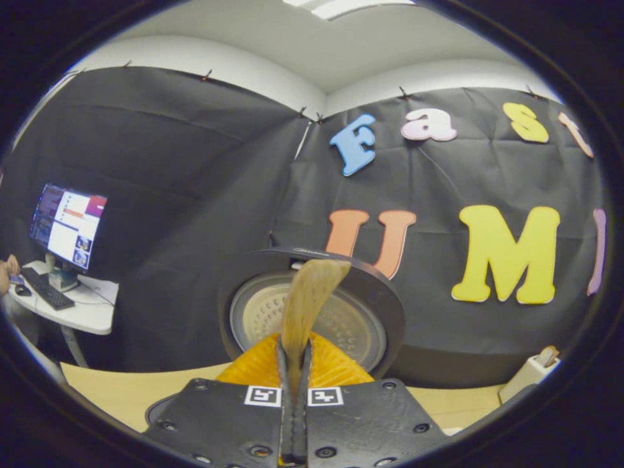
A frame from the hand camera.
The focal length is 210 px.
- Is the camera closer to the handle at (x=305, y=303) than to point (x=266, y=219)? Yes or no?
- Yes.
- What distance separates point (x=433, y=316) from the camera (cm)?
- Depth: 49.6 cm.
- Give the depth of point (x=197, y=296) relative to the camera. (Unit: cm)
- The camera is 87.2 cm from point (x=197, y=296).
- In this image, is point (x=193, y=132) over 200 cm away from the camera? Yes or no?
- No.
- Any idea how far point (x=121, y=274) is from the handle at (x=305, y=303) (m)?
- Somewhere around 1.138 m.
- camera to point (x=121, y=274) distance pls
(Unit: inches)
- Maybe 28.7 in.
